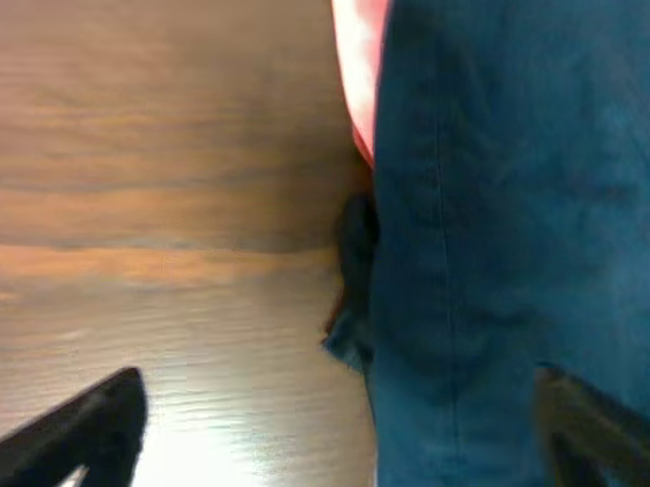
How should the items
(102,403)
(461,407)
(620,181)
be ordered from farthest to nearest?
(620,181)
(461,407)
(102,403)

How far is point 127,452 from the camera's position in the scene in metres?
0.089

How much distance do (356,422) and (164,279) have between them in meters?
0.109

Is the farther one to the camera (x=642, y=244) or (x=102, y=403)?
(x=642, y=244)

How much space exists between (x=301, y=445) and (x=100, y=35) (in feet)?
0.695

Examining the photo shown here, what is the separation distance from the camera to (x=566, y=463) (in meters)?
0.080

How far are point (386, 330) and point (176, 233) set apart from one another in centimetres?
10.3

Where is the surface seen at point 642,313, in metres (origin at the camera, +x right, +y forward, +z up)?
(0.151, 0.203, -0.033)

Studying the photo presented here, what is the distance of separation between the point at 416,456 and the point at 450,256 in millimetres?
81

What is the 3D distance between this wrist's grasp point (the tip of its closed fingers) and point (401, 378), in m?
0.081

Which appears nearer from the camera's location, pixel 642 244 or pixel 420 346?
pixel 420 346

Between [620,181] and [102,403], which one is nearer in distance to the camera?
[102,403]

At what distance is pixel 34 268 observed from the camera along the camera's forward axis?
19.3 cm

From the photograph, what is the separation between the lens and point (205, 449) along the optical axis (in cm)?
19.2

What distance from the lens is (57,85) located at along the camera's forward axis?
7.99 inches

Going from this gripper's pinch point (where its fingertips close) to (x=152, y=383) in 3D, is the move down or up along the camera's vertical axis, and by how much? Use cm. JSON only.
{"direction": "down", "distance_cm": 2.7}

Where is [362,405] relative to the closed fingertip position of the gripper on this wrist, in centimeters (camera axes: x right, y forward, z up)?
(1.5, 10.7, -4.0)

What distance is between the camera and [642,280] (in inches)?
8.08

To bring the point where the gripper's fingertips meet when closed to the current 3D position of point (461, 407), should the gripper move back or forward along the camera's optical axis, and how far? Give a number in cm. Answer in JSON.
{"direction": "forward", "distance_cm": 7.4}

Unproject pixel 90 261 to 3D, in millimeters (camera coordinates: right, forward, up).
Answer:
(-104, 196, -8)

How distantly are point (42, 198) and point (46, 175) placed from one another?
1.1 centimetres

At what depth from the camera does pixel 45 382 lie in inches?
7.41

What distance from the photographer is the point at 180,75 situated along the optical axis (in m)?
0.210

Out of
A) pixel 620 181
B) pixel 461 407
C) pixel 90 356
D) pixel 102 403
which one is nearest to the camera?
pixel 102 403

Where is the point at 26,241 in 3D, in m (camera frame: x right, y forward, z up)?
(-0.131, 0.194, 0.001)

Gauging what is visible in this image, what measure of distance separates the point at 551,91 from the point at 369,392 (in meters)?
0.170

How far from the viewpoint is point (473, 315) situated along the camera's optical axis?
182 millimetres
